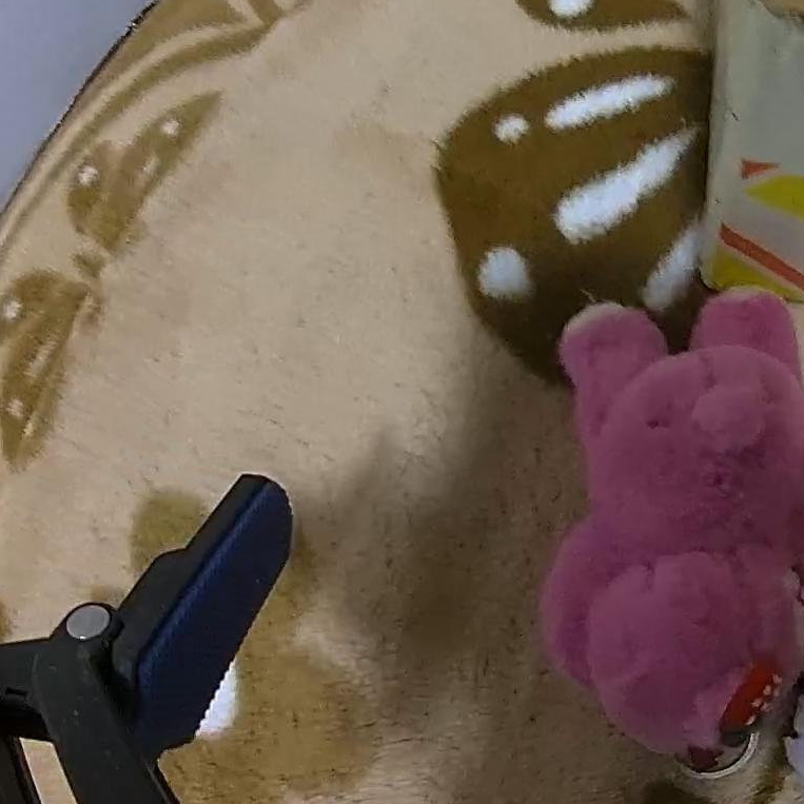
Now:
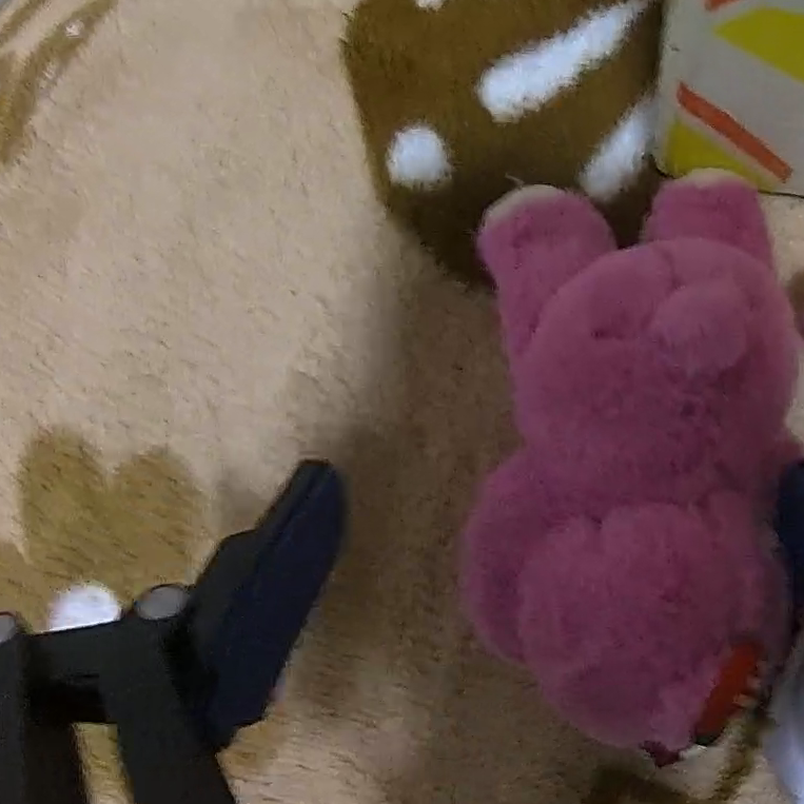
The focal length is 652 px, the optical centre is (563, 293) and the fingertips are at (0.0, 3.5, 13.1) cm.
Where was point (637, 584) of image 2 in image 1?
[677, 614]
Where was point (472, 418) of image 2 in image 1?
[549, 491]
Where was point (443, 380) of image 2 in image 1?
[525, 460]
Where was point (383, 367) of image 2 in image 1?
[477, 449]
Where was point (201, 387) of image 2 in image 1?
[314, 462]
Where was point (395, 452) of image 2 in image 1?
[485, 519]
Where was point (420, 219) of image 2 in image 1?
[508, 326]
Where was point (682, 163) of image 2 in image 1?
[724, 281]
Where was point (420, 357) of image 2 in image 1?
[508, 441]
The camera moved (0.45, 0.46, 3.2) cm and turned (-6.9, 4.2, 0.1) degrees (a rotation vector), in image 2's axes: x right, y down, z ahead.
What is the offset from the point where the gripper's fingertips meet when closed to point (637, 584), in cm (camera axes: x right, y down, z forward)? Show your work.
Same point in image 1: (677, 614)
Lens distortion: too large to triangulate
Depth by eye ≈ 9.1 cm
Right of the camera ≈ 1.1 cm
Down from the camera ≈ 4.4 cm
From the fingertips = (right, down, depth) - fingertips = (1.1, 4.4, 9.1) - (0.0, 3.5, 13.1) = (1.1, 0.9, -4.0) cm
Between the fingers? maybe
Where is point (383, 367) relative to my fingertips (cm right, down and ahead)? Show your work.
Same point in image 1: (477, 449)
Lens distortion: too large to triangulate
Depth by eye ≈ 14.4 cm
Right of the camera = (x - centre x) × depth / focal length = (383 - 563) × 14.4 / 652 = -4.0 cm
Down from the camera = (y - centre y) × depth / focal length = (367 - 293) × 14.4 / 652 = 1.6 cm
From the fingertips = (right, down, depth) - fingertips = (-4.0, 1.6, 14.4) - (0.0, 3.5, 13.1) = (-4.0, -1.9, 1.3) cm
Between the fingers? no
